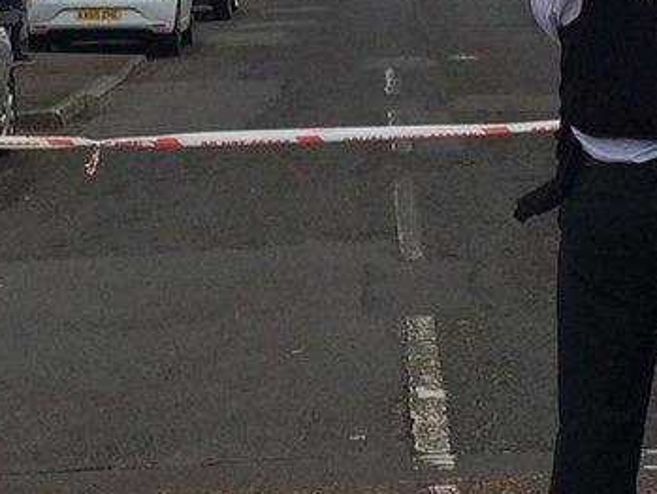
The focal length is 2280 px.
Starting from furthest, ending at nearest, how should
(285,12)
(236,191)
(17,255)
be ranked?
1. (285,12)
2. (236,191)
3. (17,255)

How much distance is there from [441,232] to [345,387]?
3.94 meters

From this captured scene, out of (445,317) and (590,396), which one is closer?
(590,396)

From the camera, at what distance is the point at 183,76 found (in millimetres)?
24933

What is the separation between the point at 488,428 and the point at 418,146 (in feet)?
29.4

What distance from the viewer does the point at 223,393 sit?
8239 mm

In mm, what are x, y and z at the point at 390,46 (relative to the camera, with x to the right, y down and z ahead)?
(775, -2504, 28490)

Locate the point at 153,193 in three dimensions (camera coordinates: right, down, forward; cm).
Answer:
(-109, -33, 1416)

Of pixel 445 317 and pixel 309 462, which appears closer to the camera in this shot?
pixel 309 462

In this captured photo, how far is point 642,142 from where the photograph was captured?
15.9ft

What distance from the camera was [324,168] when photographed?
15.0m

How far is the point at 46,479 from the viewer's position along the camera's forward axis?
7.06 meters

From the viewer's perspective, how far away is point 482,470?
6.98 m

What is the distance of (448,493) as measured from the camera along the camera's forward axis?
22.0 feet

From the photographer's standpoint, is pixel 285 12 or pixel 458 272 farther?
pixel 285 12

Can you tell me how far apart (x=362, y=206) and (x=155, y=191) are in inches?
64.3

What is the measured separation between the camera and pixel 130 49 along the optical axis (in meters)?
29.1

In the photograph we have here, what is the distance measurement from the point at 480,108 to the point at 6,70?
497cm

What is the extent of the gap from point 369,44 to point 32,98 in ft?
28.7

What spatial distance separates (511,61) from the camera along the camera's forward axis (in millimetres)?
25470

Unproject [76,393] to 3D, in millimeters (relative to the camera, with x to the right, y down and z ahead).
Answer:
(-922, 533, 8333)

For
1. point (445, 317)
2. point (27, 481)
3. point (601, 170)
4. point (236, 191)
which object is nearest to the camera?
point (601, 170)

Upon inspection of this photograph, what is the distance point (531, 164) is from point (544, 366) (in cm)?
659
